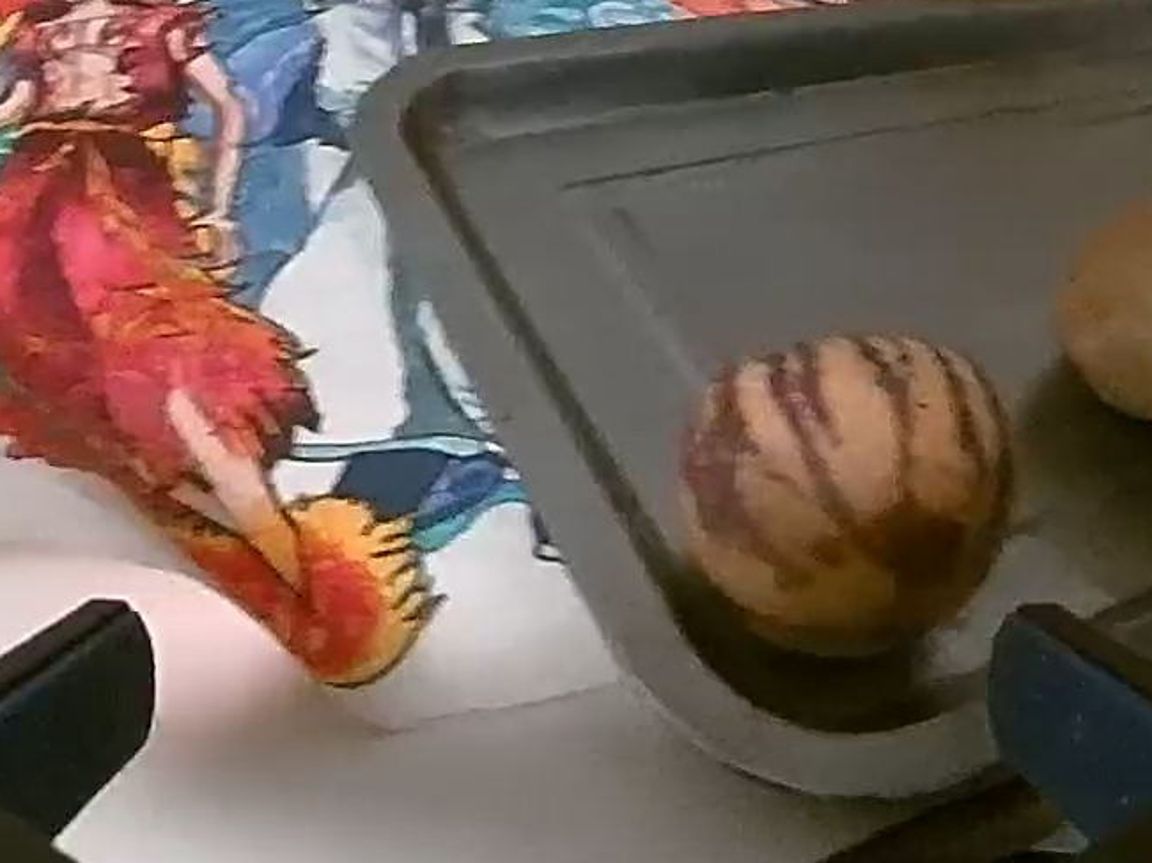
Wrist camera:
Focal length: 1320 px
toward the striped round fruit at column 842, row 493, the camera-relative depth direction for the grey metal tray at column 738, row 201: closer
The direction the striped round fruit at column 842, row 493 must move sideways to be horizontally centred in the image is left.
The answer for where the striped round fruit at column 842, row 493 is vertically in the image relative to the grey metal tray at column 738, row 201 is down.
